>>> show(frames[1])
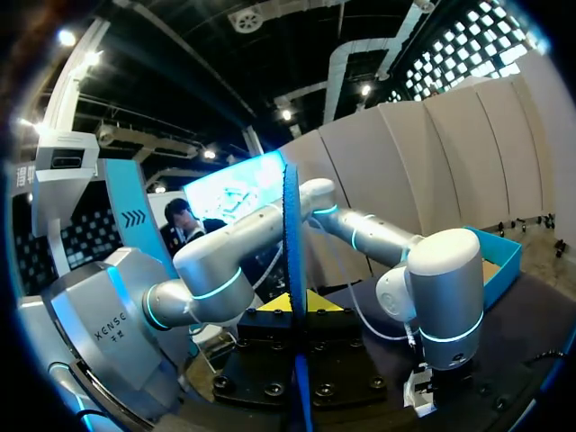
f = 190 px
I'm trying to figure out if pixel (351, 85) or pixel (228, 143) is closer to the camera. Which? Pixel (351, 85), I think.
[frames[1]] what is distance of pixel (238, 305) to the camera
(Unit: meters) That's 0.32 metres.
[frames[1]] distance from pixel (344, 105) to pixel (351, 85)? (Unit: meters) Somewhere around 0.78 metres.
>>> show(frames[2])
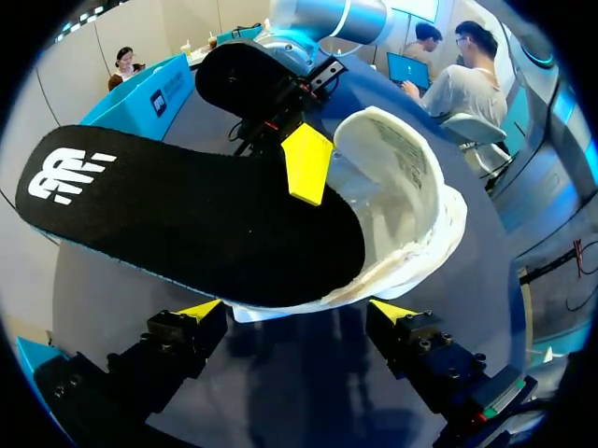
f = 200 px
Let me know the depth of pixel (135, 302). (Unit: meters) Approximately 0.17 metres.
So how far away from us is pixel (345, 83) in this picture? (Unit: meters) Depth: 0.42 metres.
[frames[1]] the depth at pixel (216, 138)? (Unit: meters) The depth is 5.41 metres.
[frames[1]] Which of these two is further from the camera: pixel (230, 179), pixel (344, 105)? That's pixel (344, 105).
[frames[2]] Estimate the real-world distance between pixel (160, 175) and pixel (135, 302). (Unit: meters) Just about 0.22 metres.
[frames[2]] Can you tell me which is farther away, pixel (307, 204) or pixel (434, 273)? pixel (434, 273)
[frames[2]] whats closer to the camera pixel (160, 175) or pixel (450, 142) Looks like pixel (160, 175).
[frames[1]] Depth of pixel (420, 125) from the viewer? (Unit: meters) I'd say 1.61 metres.
